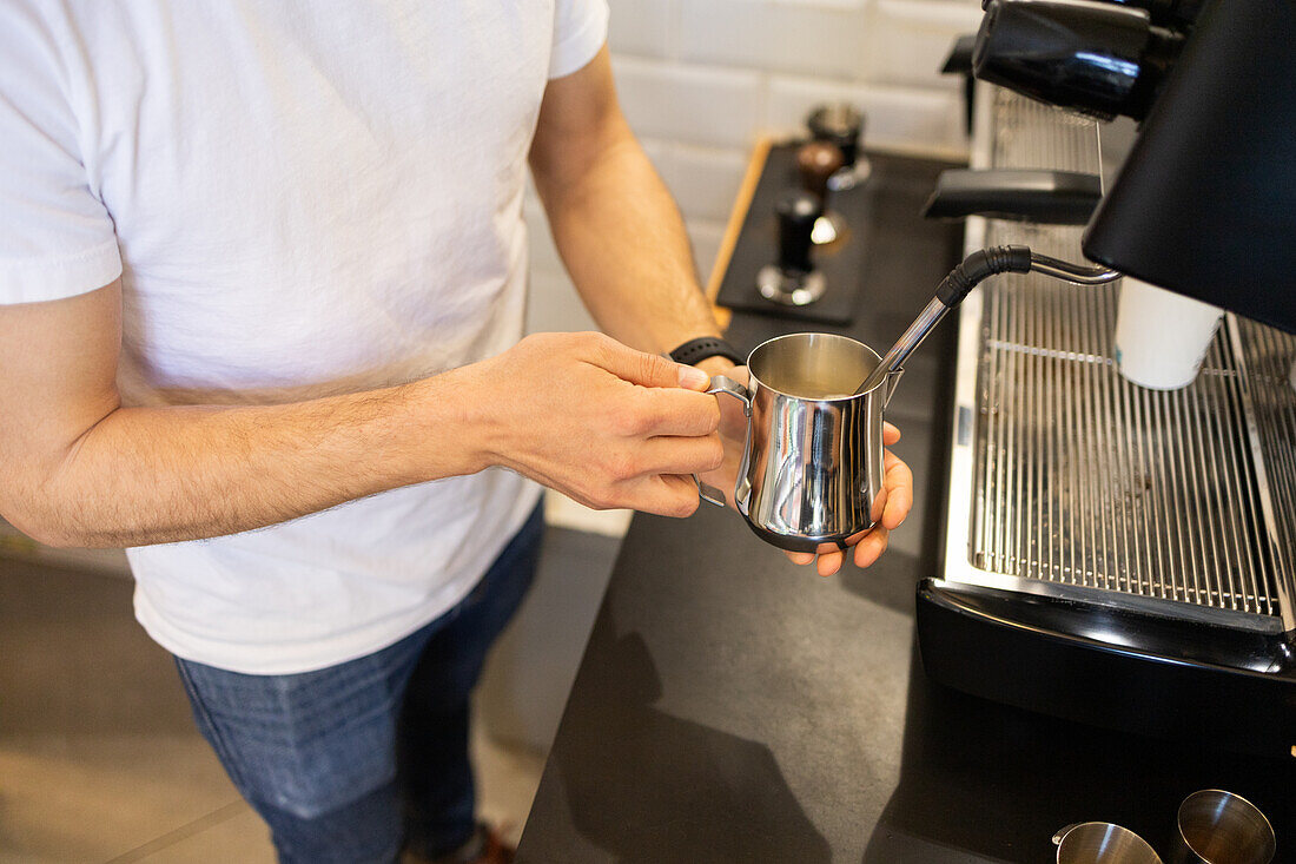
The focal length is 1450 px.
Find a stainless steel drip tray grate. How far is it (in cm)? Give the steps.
Pixel: (1110, 461)
Edge pixels: (983, 321), (1260, 614)
Apparent size = sqrt((1260 - 983)**2 + (614 - 321)**2) = 403 px
Physical size ~ 25.1 cm
Depth = focal length * physical size / apparent size = 1450 * 25.1 / 403 = 90.3 cm
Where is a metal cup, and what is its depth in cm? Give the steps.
Pixel: (808, 440)
Edge pixels: (806, 549), (814, 334)
Apparent size = sqrt((814 - 806)**2 + (549 - 334)**2) = 215 px
Physical size ~ 11.6 cm
Depth = focal length * physical size / apparent size = 1450 * 11.6 / 215 = 78.2 cm
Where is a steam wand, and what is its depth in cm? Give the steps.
Pixel: (967, 283)
Edge pixels: (855, 391), (1115, 270)
Apparent size = sqrt((1115 - 855)**2 + (391 - 270)**2) = 287 px
Physical size ~ 13.9 cm
Depth = focal length * physical size / apparent size = 1450 * 13.9 / 287 = 70.2 cm
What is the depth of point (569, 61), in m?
0.957
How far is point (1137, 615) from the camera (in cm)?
80.3
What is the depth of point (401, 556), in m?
0.952
